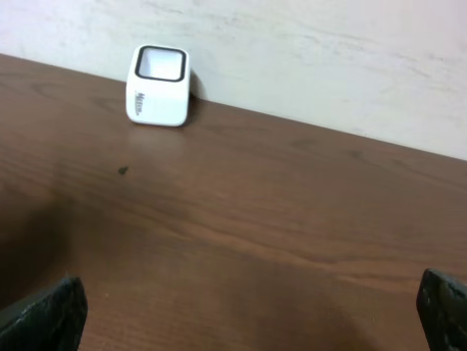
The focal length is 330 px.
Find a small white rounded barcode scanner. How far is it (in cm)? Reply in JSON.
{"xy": [159, 70], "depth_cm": 49.3}
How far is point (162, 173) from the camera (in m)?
0.397
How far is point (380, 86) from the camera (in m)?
0.529
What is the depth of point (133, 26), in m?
0.558
